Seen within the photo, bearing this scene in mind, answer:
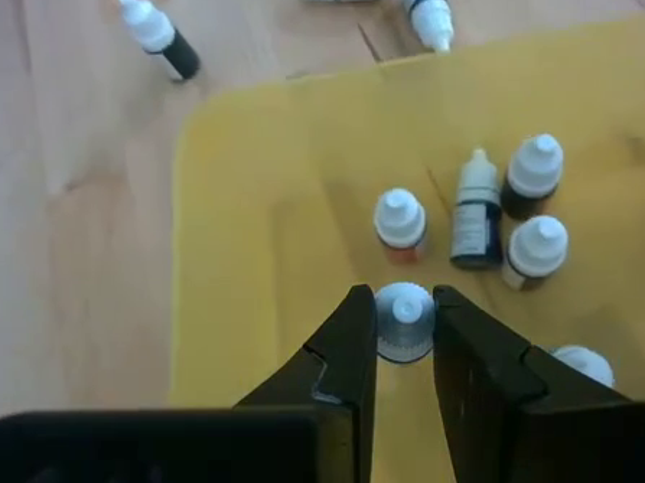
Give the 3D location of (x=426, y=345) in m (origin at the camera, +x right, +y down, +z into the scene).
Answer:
(0.022, 0.022, 0.097)

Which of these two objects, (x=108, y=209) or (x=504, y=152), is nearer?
(x=504, y=152)

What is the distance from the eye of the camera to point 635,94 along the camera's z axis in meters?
0.187

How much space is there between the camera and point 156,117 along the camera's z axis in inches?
9.60

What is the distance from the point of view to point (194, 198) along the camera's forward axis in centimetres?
16.0

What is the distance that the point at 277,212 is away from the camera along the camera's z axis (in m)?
0.211

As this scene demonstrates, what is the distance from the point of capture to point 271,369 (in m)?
0.190

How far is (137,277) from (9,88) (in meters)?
0.147

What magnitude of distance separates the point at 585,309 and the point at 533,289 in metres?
0.020

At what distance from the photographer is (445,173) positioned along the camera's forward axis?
19.8 cm

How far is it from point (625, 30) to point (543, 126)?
0.202 feet

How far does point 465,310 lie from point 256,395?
4.7 centimetres

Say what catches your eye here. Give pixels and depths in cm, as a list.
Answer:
- yellow tray (269, 192): 21.5 cm

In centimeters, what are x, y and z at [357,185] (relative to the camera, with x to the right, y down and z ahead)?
(1.6, -2.5, 20.6)

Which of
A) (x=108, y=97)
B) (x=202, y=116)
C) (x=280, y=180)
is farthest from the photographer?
(x=108, y=97)

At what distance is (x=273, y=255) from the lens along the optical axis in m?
0.205

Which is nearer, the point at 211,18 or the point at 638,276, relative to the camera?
the point at 638,276

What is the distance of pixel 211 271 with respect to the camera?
21.0 cm
